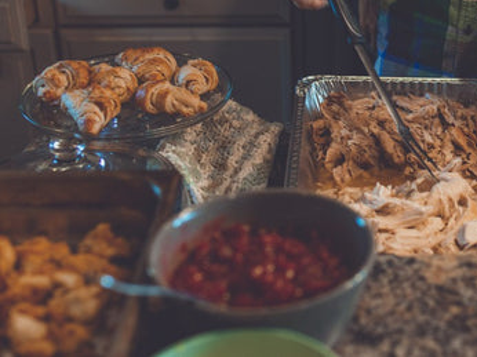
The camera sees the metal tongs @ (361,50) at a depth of 1.43 m.
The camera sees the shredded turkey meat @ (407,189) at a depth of 1.37 m.
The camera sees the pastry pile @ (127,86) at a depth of 1.46 m.
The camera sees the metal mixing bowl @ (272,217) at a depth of 1.06 m.
